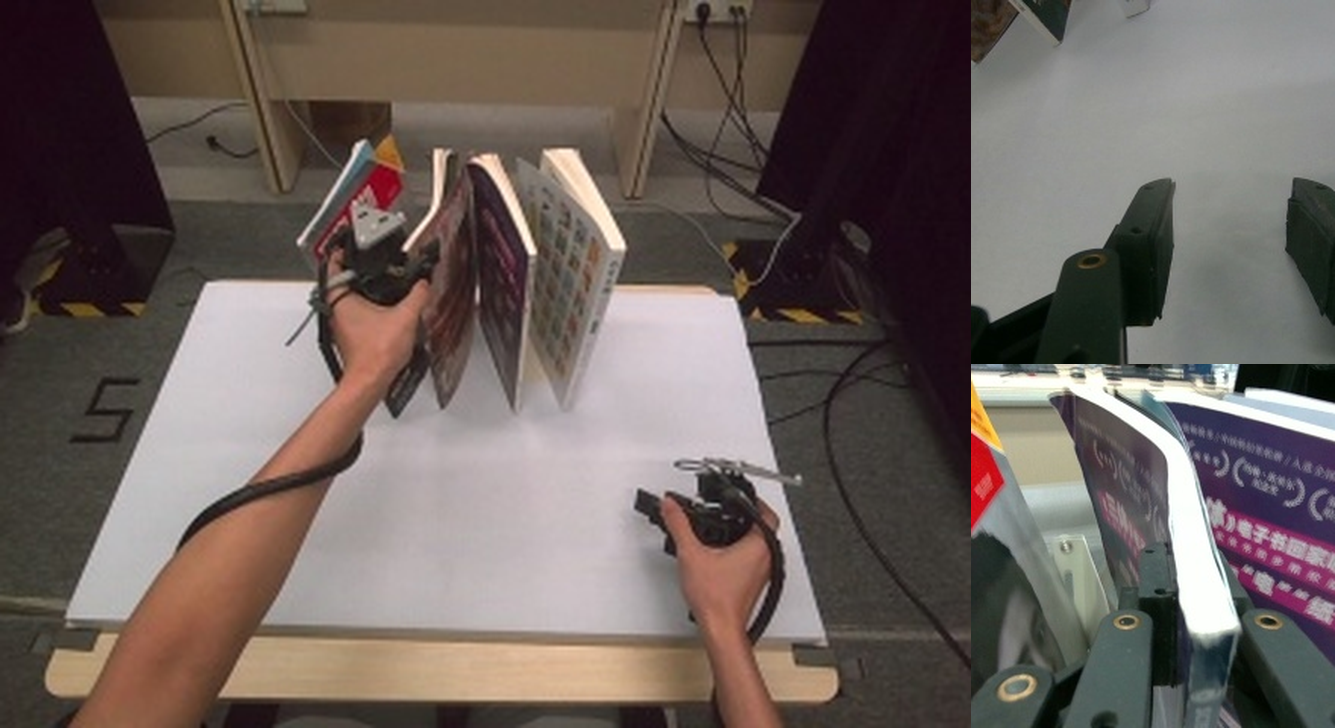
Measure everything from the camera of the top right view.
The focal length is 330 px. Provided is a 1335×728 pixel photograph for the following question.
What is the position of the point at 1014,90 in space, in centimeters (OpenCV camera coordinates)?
(-9.6, -6.5, 24.9)

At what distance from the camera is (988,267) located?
0.180m

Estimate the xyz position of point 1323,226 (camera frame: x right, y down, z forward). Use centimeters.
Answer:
(3.8, 1.0, 6.9)

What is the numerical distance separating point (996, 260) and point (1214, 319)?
121 mm

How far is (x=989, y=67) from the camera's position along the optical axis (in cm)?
28.5

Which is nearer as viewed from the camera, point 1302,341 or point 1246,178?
point 1302,341

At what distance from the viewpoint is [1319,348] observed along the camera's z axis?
0.092 meters

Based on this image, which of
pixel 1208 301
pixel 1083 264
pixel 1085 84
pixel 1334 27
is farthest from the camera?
pixel 1085 84

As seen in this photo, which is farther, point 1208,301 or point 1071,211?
point 1071,211

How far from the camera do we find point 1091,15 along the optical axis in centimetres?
24.3

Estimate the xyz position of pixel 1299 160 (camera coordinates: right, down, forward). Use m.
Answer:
(0.056, -0.008, 0.119)

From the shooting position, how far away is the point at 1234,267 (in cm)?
11.5

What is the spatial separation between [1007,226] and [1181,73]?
12.1 cm

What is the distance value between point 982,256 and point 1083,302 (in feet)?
0.489

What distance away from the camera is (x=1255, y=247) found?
11.4cm

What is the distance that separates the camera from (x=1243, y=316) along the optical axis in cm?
10.7

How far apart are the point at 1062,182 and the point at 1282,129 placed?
0.113m

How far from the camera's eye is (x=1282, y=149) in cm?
12.5

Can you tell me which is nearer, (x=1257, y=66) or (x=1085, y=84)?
(x=1257, y=66)

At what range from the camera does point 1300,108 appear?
128mm

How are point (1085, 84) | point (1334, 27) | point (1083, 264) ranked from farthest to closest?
point (1085, 84)
point (1334, 27)
point (1083, 264)

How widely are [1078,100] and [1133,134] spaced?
0.056 meters

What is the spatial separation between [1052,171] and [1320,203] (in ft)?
0.486
